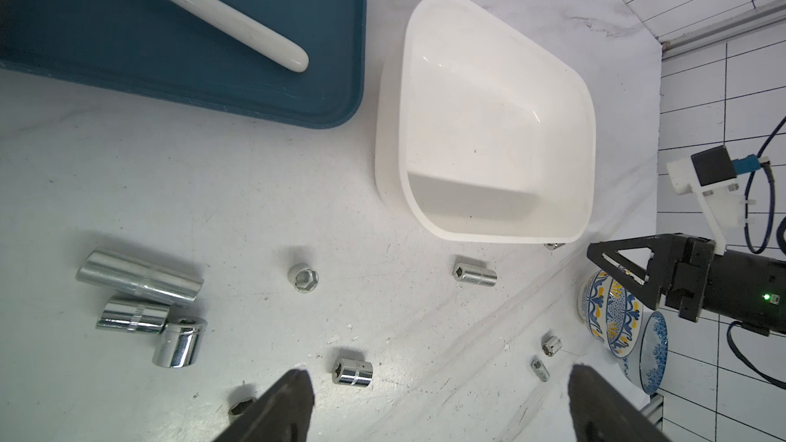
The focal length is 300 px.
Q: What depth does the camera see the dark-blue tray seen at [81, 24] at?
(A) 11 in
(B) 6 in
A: B
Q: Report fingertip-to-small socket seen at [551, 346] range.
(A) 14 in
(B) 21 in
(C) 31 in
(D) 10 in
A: A
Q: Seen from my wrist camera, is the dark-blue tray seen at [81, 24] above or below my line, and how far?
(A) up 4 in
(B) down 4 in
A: A
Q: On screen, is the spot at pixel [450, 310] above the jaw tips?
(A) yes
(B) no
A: A
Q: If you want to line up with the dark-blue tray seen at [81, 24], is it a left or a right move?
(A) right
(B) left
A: B
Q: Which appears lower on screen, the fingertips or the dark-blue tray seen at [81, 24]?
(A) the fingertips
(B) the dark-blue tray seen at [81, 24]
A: A
